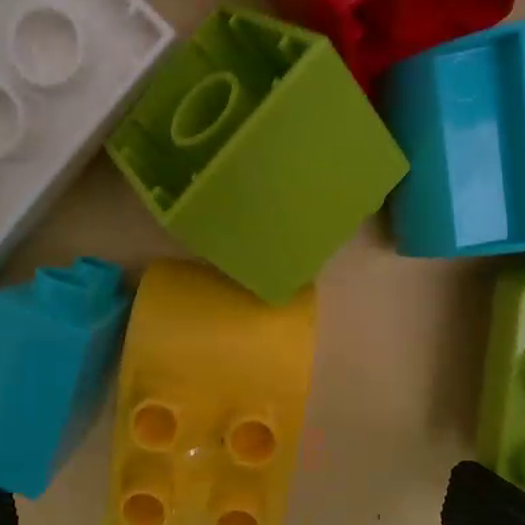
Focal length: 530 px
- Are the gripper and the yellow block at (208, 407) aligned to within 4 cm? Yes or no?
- yes
